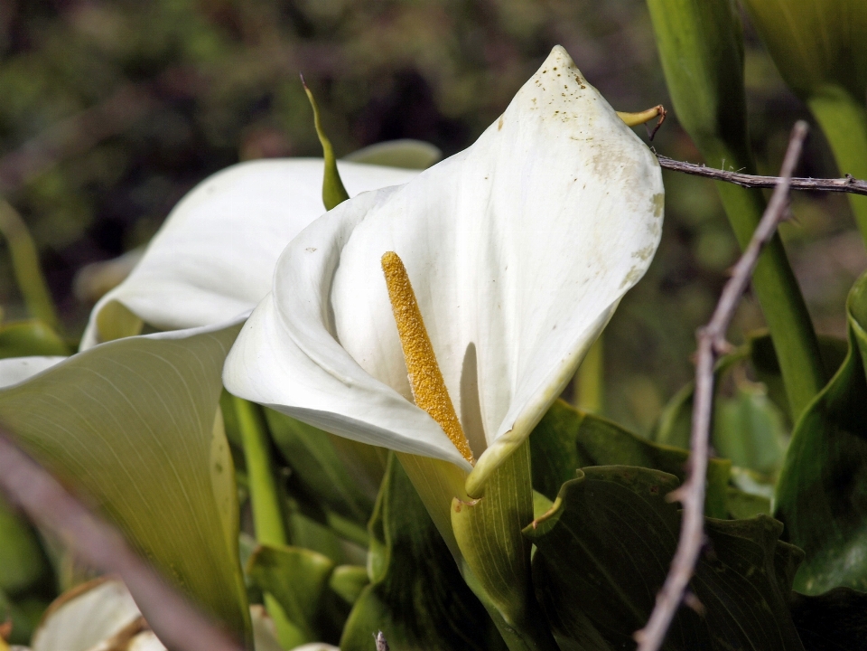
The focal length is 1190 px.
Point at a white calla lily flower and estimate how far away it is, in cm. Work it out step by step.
Position in the image: (469, 278)
Edges: (284, 412), (642, 145)
Size in pixels = sqrt((642 - 284)^2 + (412 - 145)^2) = 447 px
True size: about 12.2 cm
Distance = focal length * true size / size in pixels = 1190 * 12.2 / 447 = 32.5 cm
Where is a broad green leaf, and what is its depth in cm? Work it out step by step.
Position in the image: (608, 448)
Edges: (530, 437), (727, 480)
Size in pixels = sqrt((727 - 530)^2 + (480 - 437)^2) = 202 px
True size: about 6.5 cm
Distance = focal length * true size / size in pixels = 1190 * 6.5 / 202 = 38.3 cm
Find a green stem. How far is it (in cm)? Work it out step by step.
Position in the image: (591, 380)
Edges: (588, 411), (600, 334)
Size in pixels = sqrt((600 - 588)^2 + (411 - 334)^2) = 78 px
True size: about 3.6 cm
Distance = focal length * true size / size in pixels = 1190 * 3.6 / 78 = 54.9 cm
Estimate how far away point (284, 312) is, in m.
0.31
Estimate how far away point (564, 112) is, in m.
0.32
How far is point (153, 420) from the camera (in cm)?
35.3
